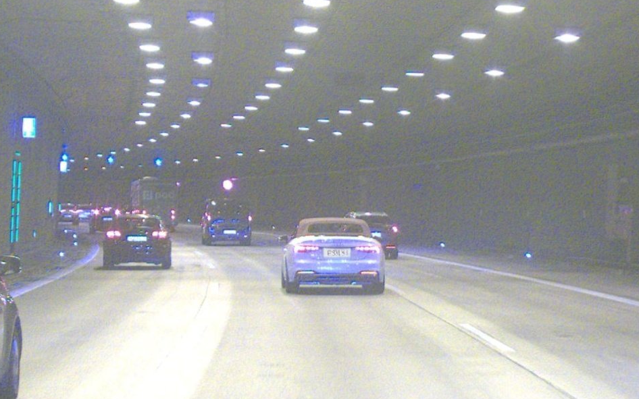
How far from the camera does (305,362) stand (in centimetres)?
2333

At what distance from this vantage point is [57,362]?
23235mm

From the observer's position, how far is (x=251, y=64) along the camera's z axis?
59.1 m

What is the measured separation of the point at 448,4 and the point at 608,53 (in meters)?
11.3

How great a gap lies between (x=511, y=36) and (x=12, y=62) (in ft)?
41.0

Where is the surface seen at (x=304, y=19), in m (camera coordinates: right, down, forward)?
(-0.28, -3.38, 43.92)

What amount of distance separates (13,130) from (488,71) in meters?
12.1

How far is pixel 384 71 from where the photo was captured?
196ft

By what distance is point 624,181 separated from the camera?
64688mm

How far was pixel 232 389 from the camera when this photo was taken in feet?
64.3

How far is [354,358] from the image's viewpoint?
23681 mm

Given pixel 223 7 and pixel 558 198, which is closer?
pixel 223 7

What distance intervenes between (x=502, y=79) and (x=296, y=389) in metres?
41.6

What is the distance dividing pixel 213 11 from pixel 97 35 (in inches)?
309

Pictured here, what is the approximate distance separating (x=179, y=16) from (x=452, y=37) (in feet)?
19.1

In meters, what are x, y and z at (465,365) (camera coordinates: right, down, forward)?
(1.42, 1.62, 22.62)

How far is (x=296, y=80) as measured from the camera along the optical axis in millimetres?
62709

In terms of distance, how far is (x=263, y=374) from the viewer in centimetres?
2144

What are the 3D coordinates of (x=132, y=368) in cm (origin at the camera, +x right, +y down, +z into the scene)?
(-180, 161, 2216)
